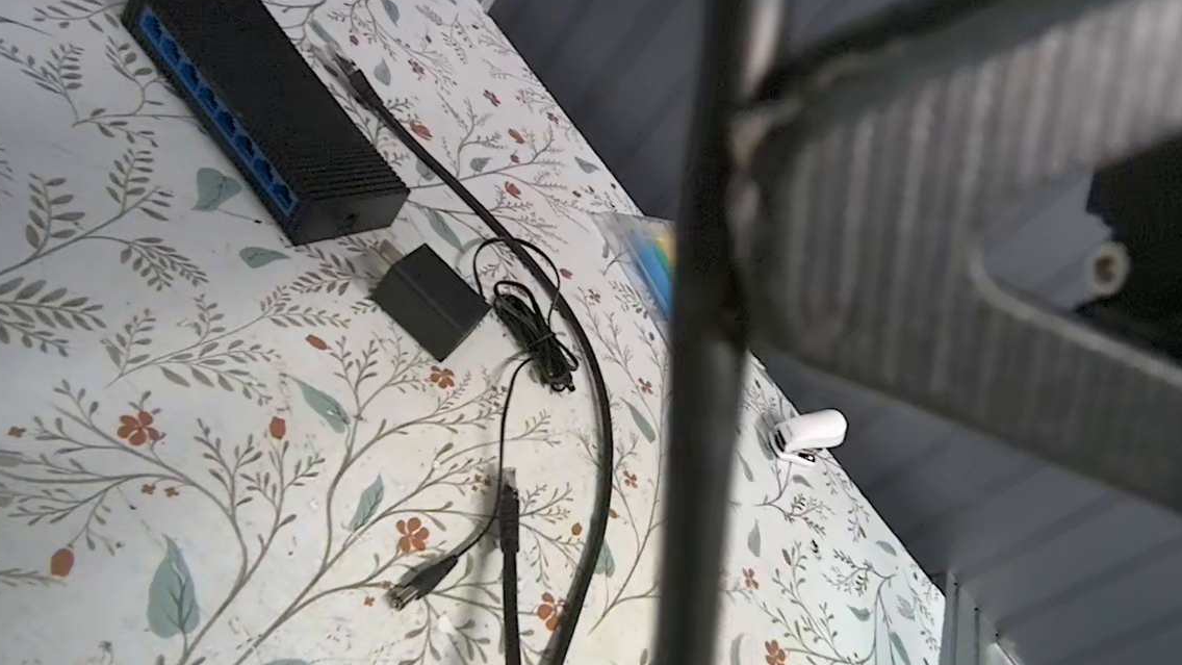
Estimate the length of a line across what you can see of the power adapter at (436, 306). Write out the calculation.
Physical size ≈ 5.0 cm
Opposite edges: (390, 264), (467, 335)
Size in the image = √((467 - 390)² + (335 - 264)²) = 105 px
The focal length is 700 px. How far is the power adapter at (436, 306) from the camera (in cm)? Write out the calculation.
Depth = focal length · physical size / size in the image = 700 · 5.0 / 105 = 33.3 cm
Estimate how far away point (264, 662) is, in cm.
23.7
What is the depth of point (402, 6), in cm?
56.4
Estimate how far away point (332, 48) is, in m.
0.47
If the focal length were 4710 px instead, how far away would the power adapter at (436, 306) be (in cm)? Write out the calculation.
Depth = focal length · physical size / size in the image = 4710 · 5.0 / 105 = 224.3 cm
